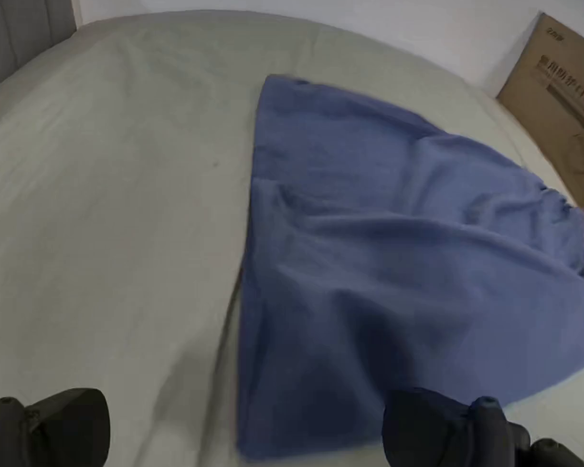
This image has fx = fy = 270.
Q: Find the distance between the surface at column 153, row 146 and the camera. A rough figure will do. Reply in plain English.
A: Somewhere near 196 mm.
Q: how much deeper in the frame is the surface at column 422, row 154 than the surface at column 190, row 142
A rough figure will do. Reply in plain English.
A: Something like 75 mm.
Q: How far is the surface at column 73, row 65 from where the picture was taken? A rough figure will do. Reply in plain English.
A: 296 mm, roughly.
Q: From the camera, how far is the surface at column 71, row 351? A rough figure will do. Reply in plain English.
A: I'd estimate 98 mm.
